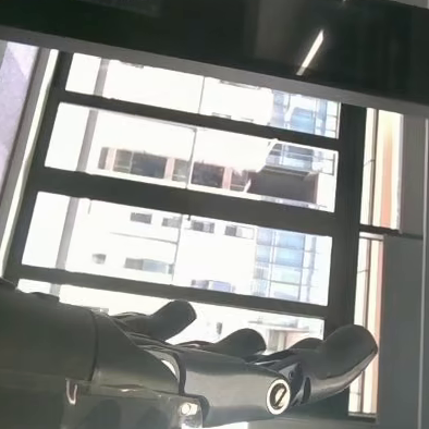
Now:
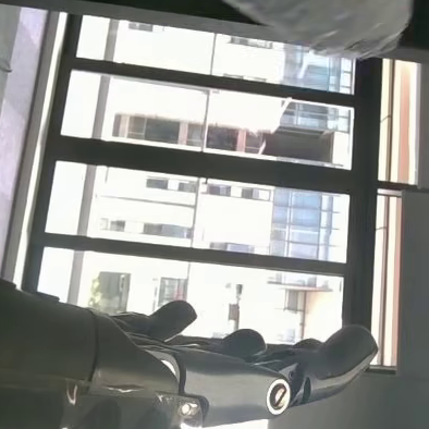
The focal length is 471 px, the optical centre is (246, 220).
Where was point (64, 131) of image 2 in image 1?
[48, 162]
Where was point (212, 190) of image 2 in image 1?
[196, 226]
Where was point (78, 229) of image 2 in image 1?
[57, 261]
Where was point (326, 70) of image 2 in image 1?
[312, 113]
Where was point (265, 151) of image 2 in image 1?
[249, 190]
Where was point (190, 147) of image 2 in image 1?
[175, 183]
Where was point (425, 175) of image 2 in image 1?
[406, 221]
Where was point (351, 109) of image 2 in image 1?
[335, 152]
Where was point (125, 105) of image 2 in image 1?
[113, 139]
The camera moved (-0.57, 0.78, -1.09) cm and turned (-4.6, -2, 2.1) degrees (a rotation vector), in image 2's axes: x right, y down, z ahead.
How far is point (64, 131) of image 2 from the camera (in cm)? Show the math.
In image 1: (48, 162)
Lens distortion: small
With the camera's turn undone = (48, 162) rotated by (4.6, 2, -2.1) degrees = (62, 131)
Disparity in x = 62 - 64 = -2 px, too small to triangulate
Depth by eye ~ 289.1 cm
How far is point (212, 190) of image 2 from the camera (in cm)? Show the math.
In image 1: (196, 226)
Lens distortion: small
With the camera's turn undone = (196, 226) rotated by (4.6, 2, -2.1) degrees = (212, 190)
Disparity in x = 212 - 212 = 0 px, too small to triangulate
Depth by eye ~ 291.5 cm
